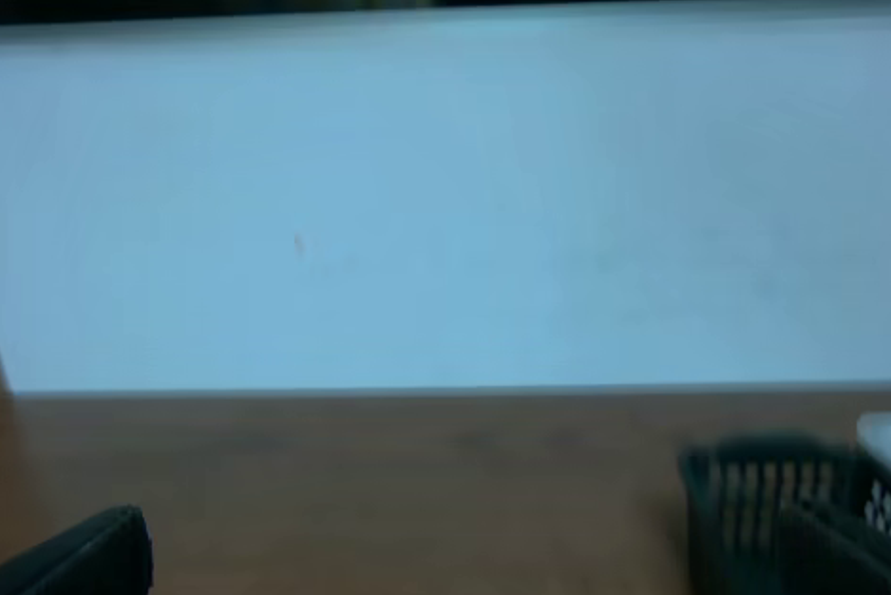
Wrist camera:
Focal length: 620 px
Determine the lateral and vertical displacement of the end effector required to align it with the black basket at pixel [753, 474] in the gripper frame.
17.9 cm right, 20.2 cm down
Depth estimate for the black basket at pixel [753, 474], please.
approx. 40.5 cm
